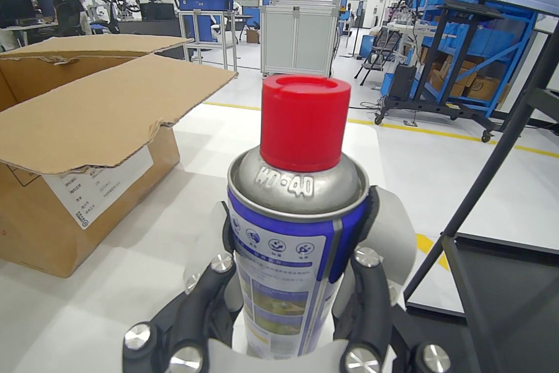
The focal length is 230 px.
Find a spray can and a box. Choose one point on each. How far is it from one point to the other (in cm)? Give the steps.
Spray can: pixel (298, 198), depth ≈ 8.2 cm
Box: pixel (76, 137), depth ≈ 13.8 cm
Gap in the image plane ≈ 14.2 cm
Depth gap = 13.8 - 8.2 = 5.6 cm
Straight-line distance = √(gap in the image plane² + depth gap²) = √(14.2² + 5.6²) = 15.3 cm
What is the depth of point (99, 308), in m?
0.208
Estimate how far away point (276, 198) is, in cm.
8.3
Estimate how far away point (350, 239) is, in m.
0.094
